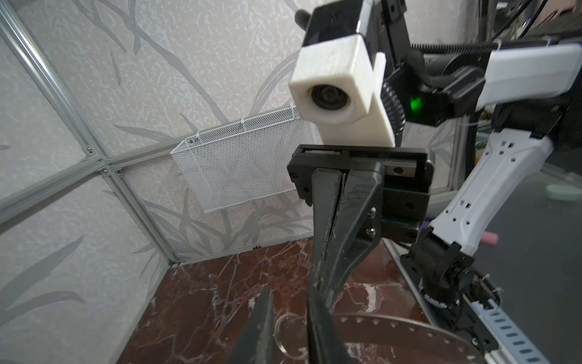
Looking through the camera, the surface at (114,47) is about 0.486 m away.
The scene depth at the surface at (362,156) is 0.151 m.
A string stretched from the surface at (226,328) to the surface at (211,118) would measure 0.500 m.
The surface at (226,328) sits 0.484 m from the camera.
The scene depth at the surface at (211,118) is 0.566 m.
